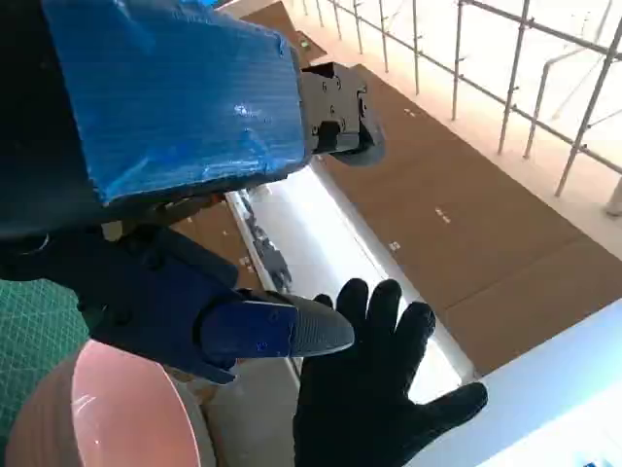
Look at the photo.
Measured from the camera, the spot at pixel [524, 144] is 2.60 meters away.
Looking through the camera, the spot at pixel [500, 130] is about 2.74 meters away.
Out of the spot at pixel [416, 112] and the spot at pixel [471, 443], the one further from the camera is the spot at pixel [416, 112].
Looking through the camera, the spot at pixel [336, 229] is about 2.39 meters away.
